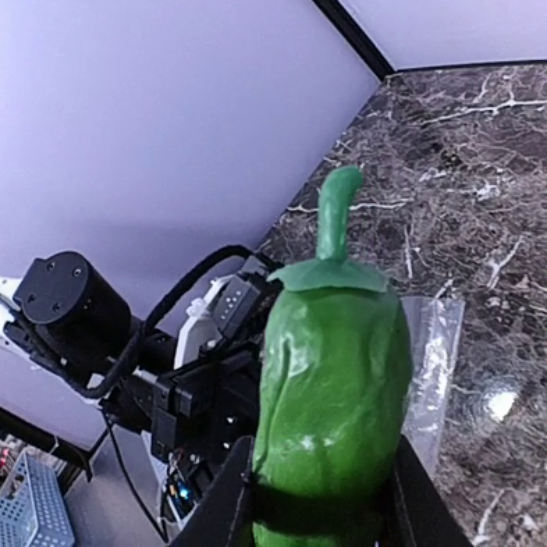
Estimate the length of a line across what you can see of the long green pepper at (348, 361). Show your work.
Actual size: about 2.4 cm
Opposite edges: (264, 353), (411, 367)
Apparent size = sqrt((411 - 264)^2 + (367 - 353)^2) = 148 px
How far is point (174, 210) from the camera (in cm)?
82.2
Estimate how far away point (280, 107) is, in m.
0.90
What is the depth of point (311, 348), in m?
0.07
